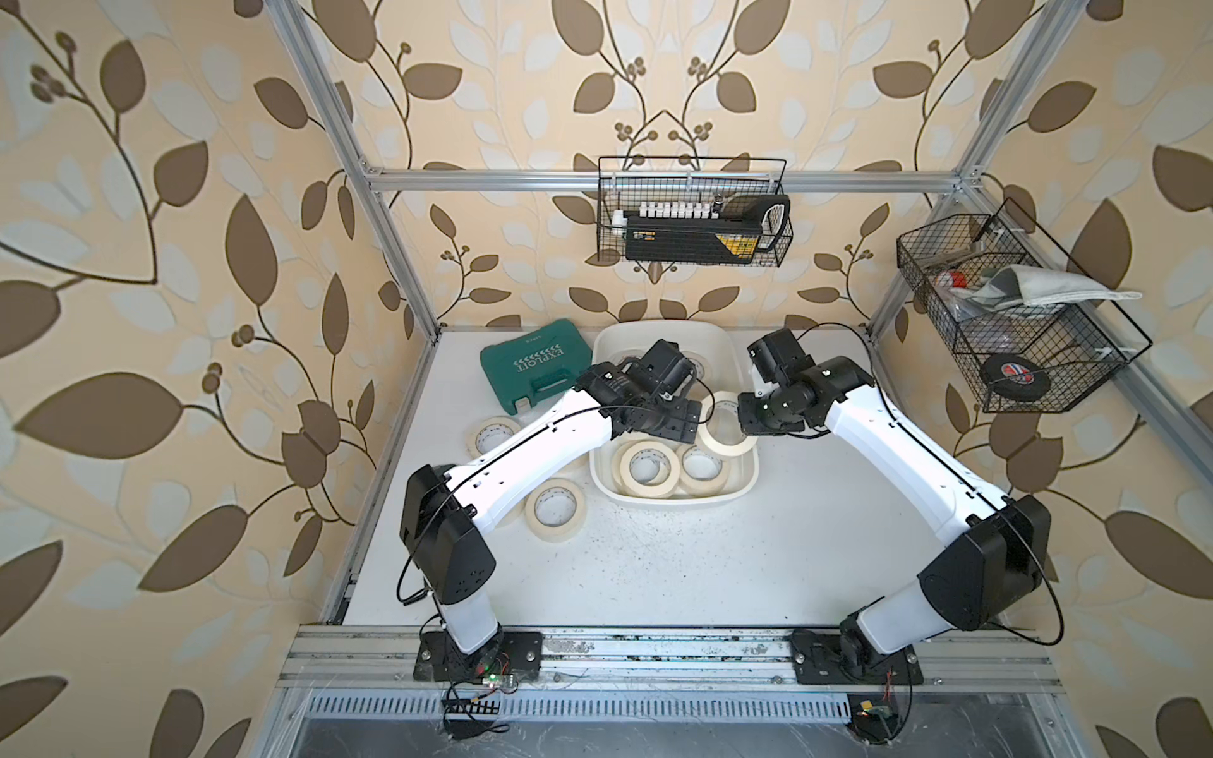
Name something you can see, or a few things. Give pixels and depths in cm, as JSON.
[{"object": "green tool case", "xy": [524, 369], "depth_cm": 108.5}, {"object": "aluminium base rail", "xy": [589, 672], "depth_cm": 74.3}]
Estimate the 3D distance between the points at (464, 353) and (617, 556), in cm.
66.2
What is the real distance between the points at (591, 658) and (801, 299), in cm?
94.4
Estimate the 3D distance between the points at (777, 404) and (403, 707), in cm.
73.1
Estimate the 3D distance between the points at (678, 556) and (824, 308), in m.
0.75
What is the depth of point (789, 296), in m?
1.19
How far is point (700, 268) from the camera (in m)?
1.13
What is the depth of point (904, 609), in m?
0.56
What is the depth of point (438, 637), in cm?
76.7
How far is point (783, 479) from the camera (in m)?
0.98
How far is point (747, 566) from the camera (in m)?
0.85
